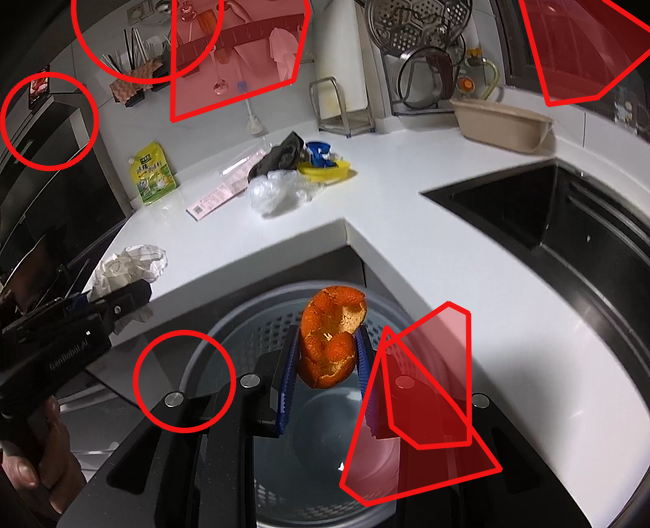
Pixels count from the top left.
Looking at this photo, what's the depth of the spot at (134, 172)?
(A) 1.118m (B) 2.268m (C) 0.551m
C
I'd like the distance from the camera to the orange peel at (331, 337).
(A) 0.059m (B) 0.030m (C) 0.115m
C
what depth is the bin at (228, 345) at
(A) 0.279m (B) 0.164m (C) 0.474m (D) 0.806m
A
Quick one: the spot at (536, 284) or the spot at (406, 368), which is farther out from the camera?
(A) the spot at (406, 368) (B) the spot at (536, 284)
A
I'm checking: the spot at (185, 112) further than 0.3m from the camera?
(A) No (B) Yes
B
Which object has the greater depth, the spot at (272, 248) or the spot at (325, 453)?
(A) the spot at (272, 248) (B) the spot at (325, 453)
B
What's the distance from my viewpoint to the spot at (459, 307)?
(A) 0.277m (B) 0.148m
B
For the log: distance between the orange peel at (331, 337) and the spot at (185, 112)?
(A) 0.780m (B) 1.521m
A
